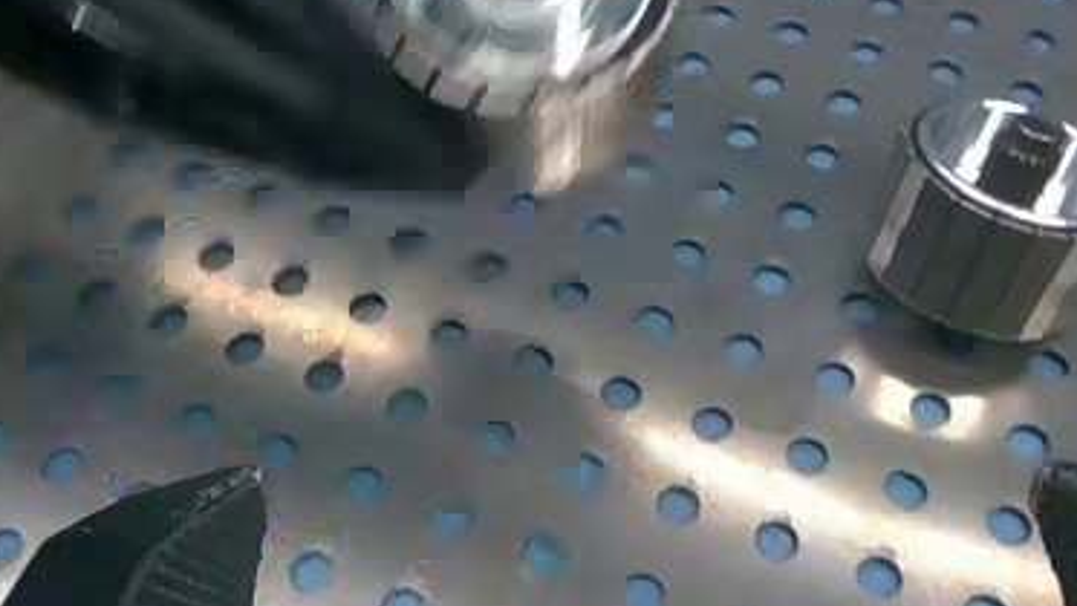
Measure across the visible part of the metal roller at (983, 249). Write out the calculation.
Real size ~ 3.6 cm
Endpoints: (950, 328), (1041, 116)
Size in the image = sqrt((1041 - 950)**2 + (328 - 116)**2) = 231 px
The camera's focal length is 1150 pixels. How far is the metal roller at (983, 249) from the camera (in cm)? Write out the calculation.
Depth = focal length * real size / size in the image = 1150 * 3.6 / 231 = 17.9 cm
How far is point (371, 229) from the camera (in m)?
0.205
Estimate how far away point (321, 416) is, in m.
0.185
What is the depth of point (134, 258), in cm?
20.4
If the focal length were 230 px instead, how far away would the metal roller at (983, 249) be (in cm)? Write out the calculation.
Depth = focal length * real size / size in the image = 230 * 3.6 / 231 = 3.6 cm
